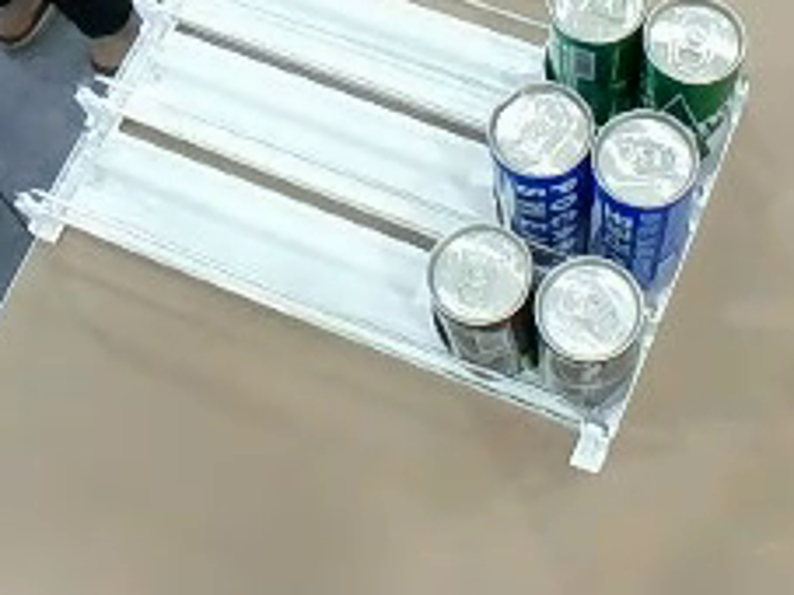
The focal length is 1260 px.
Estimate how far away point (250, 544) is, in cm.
68.5
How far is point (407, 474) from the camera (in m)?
0.694
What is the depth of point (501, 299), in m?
0.595
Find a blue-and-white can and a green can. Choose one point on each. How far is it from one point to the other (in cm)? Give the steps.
Blue-and-white can: pixel (543, 127), depth ≈ 60.6 cm
Green can: pixel (599, 1), depth ≈ 63.0 cm
Gap across the image ≈ 7.3 cm
Depth gap = 63.0 − 60.6 = 2.4 cm
Straight-line distance = √(gap across the image² + depth gap²) = √(7.3² + 2.4²) = 7.7 cm
